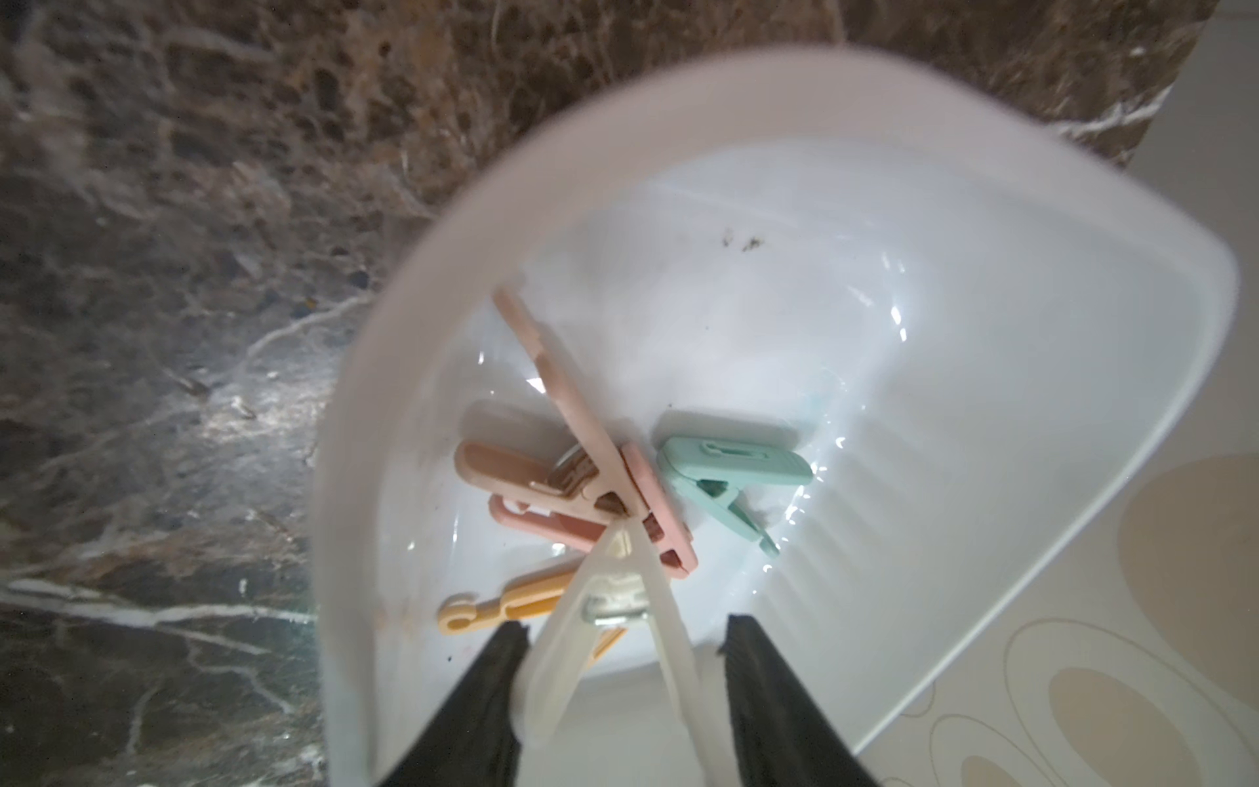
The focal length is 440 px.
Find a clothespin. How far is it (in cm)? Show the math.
Pixel: (705, 468)
Opposite edges: (710, 514), (757, 444)
Span in the image = √((757 - 710)² + (514 - 444)²) = 84 px
Real span ≈ 2.6 cm
Depth = focal length × real span / span in the image = 440 × 2.6 / 84 = 13.6 cm
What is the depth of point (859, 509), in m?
0.160
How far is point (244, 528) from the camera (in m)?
0.110
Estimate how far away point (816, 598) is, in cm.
17.6
